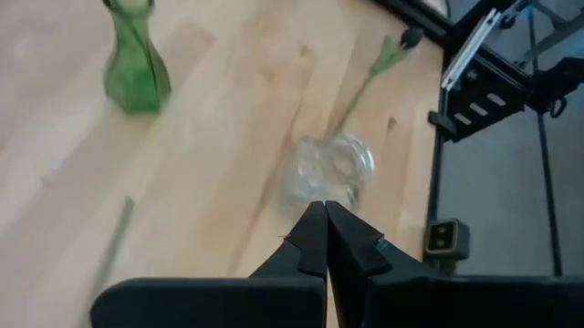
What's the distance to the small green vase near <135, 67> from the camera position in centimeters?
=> 27.2 cm
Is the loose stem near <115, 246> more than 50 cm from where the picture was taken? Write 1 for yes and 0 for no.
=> 0
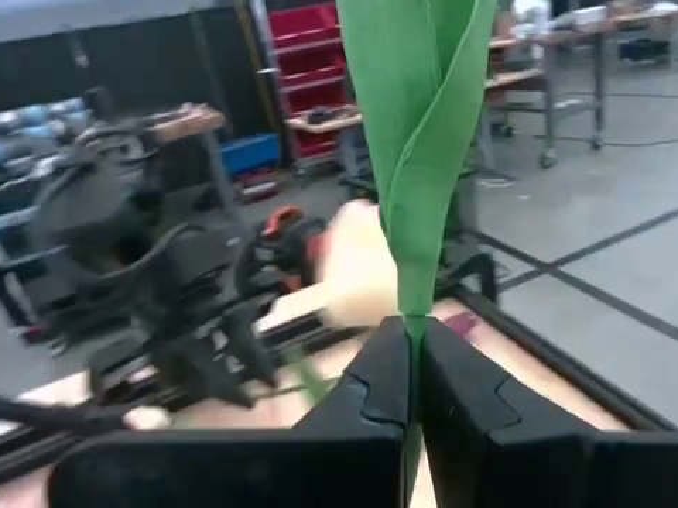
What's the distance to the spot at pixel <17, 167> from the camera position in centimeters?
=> 227.2 cm
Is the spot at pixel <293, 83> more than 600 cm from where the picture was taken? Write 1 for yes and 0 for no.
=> 0
